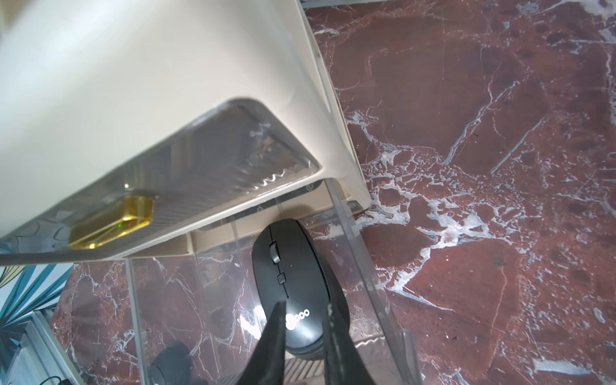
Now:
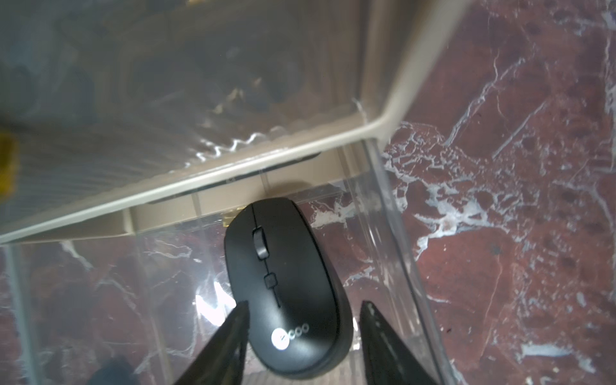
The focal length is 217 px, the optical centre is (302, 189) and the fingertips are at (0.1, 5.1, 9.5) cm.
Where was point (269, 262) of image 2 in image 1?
[280, 265]
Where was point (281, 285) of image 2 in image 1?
[289, 281]
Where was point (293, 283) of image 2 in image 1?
[297, 280]
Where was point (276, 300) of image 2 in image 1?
[286, 292]
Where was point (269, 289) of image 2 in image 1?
[281, 284]
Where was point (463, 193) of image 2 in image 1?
[463, 207]
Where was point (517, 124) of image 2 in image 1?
[515, 141]
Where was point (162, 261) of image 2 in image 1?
[211, 266]
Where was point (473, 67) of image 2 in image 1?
[467, 93]
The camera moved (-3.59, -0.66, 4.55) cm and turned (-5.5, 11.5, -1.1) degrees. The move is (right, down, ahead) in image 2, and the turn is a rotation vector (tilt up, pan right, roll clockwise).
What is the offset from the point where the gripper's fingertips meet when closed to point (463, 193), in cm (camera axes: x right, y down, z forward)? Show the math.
Same point in image 1: (463, 207)
Lens distortion: small
With the camera's turn undone = (463, 207) rotated by (5.5, -11.5, 1.1) degrees = (403, 188)
Shift in x = 403 − 463 = -60 px
Pixels from centre = 403 − 302 = 101 px
Depth = (focal length × move right − pixels from centre × move ahead) / shift = (217 × (-3.59) − 101 × 4.55) / (-60) = (-779.03 − 459.55) / (-60) = -1238.58 / (-60) = 20.6 cm
Right of the camera = (x − centre x) × depth / focal length = (463 − 302) × 20.6 / 217 = 15.3 cm
Down from the camera = (y − centre y) × depth / focal length = (193 − 189) × 20.6 / 217 = 0.4 cm
Offset = (right, down, depth) − fingertips = (15.3, 0.4, 20.6) − (0.1, 5.1, 9.5) = (15.2, -4.7, 11.1) cm
Between the fingers? no
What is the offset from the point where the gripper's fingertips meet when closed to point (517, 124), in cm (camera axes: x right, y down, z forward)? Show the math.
Same point in image 1: (515, 141)
Lens distortion: small
With the camera's turn undone = (515, 141) rotated by (5.5, -11.5, 1.1) degrees = (447, 131)
Shift in x = 447 − 517 = -70 px
Pixels from centre = 447 − 302 = 145 px
Depth = (focal length × move right − pixels from centre × move ahead) / shift = (217 × (-3.59) − 145 × 4.55) / (-70) = (-779.03 − 659.75) / (-70) = -1438.78 / (-70) = 20.6 cm
Right of the camera ≈ 20.6 cm
Down from the camera ≈ -5.7 cm
Offset = (right, down, depth) − fingertips = (20.6, -5.7, 20.6) − (0.1, 5.1, 9.5) = (20.5, -10.8, 11.1) cm
Between the fingers? no
